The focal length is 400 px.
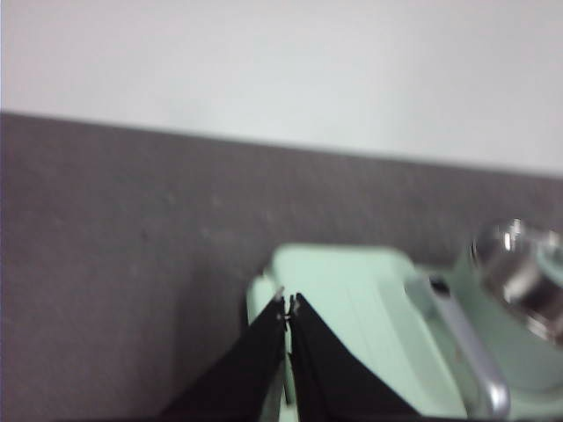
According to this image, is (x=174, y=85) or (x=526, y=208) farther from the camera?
(x=526, y=208)

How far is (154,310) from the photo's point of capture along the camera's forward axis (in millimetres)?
431

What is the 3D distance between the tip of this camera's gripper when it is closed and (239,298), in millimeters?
358

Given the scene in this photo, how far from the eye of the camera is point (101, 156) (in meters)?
0.618

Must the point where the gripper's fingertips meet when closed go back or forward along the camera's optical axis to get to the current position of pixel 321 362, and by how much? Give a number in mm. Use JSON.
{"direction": "back", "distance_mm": 42}

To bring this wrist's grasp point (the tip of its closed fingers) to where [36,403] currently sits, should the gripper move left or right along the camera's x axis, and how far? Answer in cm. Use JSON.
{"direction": "left", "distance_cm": 21.4}

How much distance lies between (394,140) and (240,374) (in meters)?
0.810

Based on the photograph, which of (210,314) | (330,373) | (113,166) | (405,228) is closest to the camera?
(330,373)

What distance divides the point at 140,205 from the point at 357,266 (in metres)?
0.313

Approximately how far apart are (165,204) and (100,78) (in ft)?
0.843

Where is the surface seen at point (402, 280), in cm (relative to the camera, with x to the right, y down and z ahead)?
(12.1, 7.3, 42.5)

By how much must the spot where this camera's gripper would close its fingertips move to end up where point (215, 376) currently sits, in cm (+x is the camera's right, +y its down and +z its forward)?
(-1.5, 0.3, -4.5)

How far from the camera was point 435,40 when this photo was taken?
70.4cm

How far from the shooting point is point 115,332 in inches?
15.85

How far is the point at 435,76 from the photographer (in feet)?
2.462

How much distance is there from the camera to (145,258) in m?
0.482

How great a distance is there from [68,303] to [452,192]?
0.675 m

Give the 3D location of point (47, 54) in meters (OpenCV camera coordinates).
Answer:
(-0.368, -0.240, 0.612)

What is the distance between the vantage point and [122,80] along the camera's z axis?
657 millimetres

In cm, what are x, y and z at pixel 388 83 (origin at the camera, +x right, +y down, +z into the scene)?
(18.6, -23.7, 74.4)

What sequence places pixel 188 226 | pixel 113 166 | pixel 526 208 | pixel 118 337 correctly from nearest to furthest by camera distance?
pixel 118 337, pixel 188 226, pixel 113 166, pixel 526 208

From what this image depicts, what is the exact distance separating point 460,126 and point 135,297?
2.348ft

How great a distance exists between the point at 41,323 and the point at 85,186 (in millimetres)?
221

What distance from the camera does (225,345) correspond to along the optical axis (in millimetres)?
418

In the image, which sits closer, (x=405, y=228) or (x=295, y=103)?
(x=405, y=228)

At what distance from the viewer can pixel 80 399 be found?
1.140ft

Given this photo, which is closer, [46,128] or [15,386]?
[15,386]
